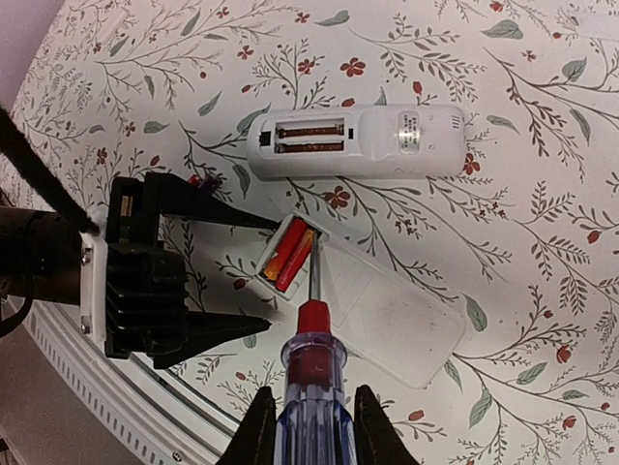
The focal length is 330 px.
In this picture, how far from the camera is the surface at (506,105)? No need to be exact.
184 millimetres
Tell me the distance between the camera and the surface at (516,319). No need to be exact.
176 millimetres
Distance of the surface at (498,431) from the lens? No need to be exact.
171 millimetres
